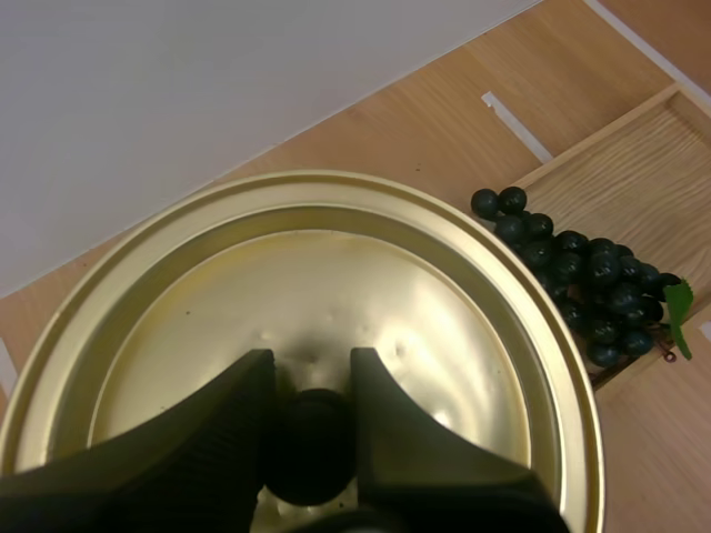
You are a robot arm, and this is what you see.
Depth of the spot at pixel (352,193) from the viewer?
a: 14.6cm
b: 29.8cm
a
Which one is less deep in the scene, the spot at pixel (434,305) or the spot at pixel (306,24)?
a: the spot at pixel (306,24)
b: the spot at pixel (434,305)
b
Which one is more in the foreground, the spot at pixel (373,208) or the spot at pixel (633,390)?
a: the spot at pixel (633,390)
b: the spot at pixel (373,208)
b
